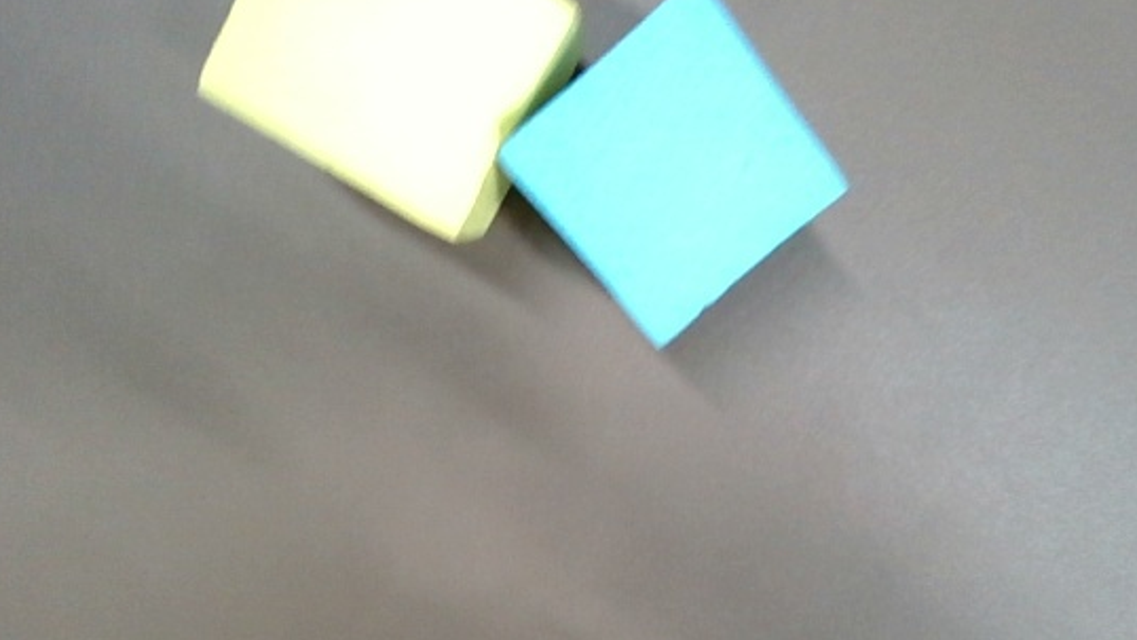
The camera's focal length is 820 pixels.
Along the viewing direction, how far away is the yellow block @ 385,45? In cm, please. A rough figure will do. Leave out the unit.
18

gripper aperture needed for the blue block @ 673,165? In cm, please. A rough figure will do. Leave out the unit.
6

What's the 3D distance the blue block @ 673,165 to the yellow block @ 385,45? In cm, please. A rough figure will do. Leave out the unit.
7

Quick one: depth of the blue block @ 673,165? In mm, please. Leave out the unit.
187

